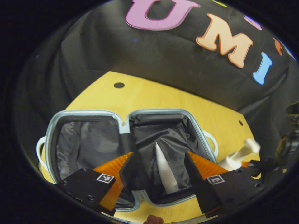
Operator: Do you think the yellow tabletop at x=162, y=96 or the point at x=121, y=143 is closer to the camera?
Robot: point at x=121, y=143
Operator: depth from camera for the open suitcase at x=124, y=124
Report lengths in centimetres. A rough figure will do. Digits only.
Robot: 25
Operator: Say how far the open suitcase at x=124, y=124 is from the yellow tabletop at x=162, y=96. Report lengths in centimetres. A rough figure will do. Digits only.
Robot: 28
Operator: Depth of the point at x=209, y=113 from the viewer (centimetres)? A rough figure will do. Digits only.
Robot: 47
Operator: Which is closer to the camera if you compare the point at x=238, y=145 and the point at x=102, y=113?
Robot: point at x=102, y=113
